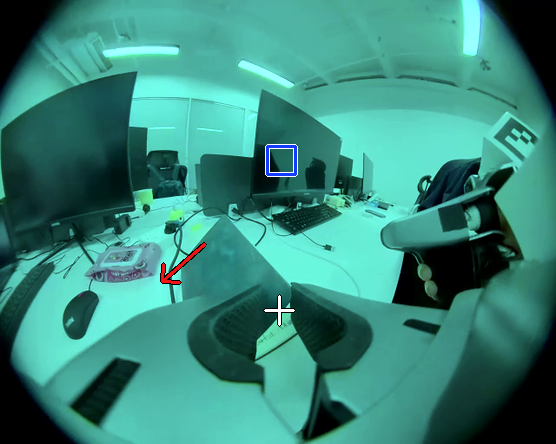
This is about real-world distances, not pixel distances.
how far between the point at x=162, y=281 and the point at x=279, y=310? 24.2 centimetres
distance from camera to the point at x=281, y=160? 46.9 centimetres from the camera.
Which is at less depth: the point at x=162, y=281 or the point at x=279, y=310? The point at x=279, y=310 is nearer.
